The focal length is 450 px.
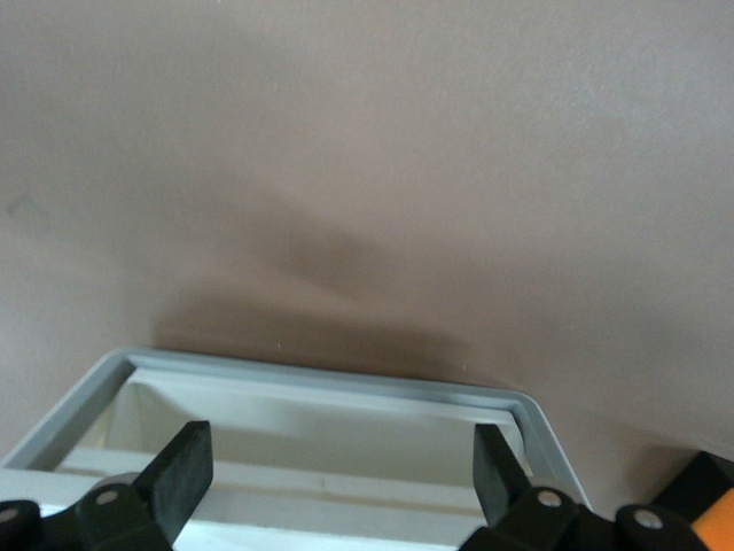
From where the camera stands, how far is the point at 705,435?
0.312m

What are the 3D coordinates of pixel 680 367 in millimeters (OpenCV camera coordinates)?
(204, 58, 290)

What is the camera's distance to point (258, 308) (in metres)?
0.287

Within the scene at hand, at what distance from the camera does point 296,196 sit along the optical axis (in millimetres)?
256

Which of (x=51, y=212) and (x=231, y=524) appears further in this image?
(x=51, y=212)

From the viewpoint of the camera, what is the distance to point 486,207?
0.253 m

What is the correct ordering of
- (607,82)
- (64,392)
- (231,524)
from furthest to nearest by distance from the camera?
(64,392), (607,82), (231,524)

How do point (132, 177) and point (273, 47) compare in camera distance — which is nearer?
point (273, 47)

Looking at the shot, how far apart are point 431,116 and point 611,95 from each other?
0.302ft

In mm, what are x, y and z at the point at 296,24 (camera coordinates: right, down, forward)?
(-37, -127, 219)

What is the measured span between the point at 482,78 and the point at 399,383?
189mm

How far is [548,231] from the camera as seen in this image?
0.257 metres

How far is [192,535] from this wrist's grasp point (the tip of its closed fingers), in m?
0.078

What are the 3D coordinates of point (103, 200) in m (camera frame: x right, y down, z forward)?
(-0.159, -0.048, 0.262)

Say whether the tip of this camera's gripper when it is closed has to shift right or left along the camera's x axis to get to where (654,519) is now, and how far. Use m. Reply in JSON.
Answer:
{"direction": "right", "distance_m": 0.072}

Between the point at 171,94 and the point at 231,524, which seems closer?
the point at 231,524

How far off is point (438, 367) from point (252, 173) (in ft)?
0.561

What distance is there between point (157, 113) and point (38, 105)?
0.066 m

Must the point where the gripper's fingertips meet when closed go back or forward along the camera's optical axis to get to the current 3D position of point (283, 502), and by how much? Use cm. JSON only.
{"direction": "forward", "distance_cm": 2.8}

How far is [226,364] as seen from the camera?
29.1cm

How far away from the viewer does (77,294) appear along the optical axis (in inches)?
11.39

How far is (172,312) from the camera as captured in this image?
0.292m

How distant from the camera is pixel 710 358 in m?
0.286

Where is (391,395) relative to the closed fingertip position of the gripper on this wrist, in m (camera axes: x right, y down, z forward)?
(0.024, 0.013, 0.127)

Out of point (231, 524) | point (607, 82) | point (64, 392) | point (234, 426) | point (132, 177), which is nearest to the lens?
point (231, 524)

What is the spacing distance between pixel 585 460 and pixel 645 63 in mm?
265

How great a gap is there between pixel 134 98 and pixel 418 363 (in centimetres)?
23.0
